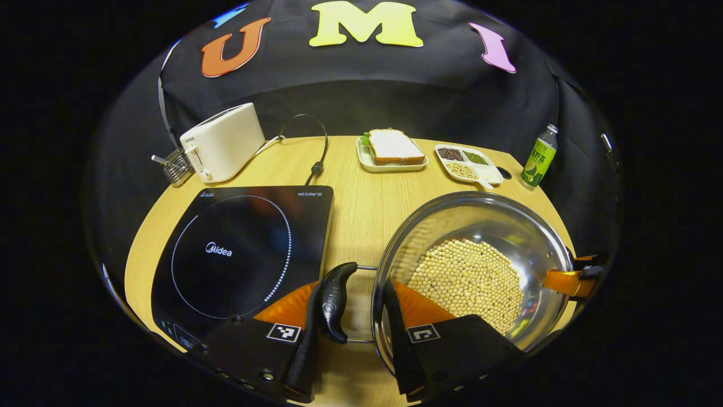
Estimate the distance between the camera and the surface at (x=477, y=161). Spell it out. thirty-six centimetres
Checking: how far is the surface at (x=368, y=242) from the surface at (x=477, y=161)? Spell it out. thirty-five centimetres
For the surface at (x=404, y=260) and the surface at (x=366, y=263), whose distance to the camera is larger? the surface at (x=366, y=263)
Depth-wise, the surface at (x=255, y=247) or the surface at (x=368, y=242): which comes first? the surface at (x=255, y=247)
